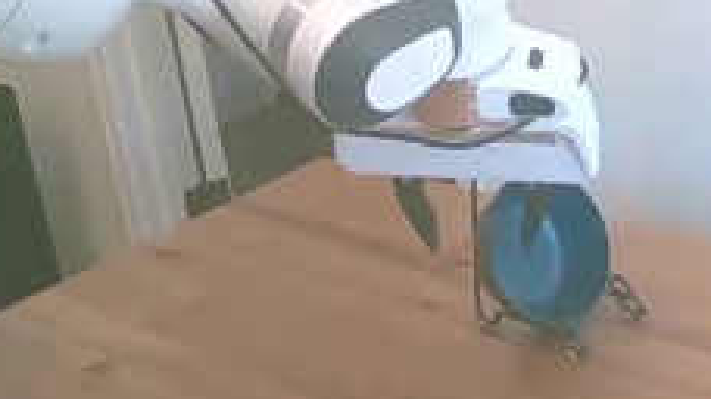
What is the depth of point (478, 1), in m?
0.80
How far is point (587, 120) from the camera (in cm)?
87.2
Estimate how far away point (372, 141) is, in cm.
91.0
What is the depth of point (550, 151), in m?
0.89
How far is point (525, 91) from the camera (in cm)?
84.0
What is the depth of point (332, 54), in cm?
72.7
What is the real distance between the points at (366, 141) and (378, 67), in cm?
18.7
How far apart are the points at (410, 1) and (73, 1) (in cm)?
23.2
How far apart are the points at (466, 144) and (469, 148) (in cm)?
0.4
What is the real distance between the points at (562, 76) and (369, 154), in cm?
16.6
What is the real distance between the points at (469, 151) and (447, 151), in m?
0.02
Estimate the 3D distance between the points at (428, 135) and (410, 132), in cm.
1.4
